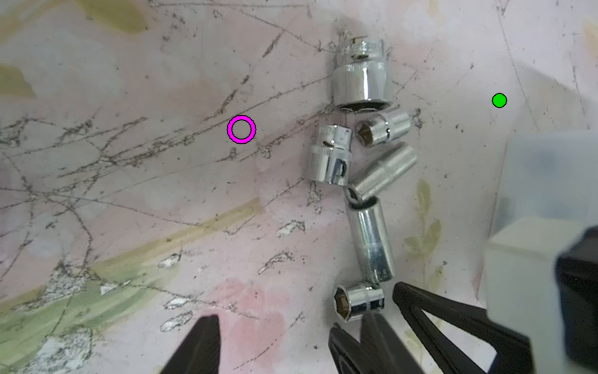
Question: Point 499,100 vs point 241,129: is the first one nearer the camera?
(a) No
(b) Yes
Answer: a

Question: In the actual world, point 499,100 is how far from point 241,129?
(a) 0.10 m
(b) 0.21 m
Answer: b

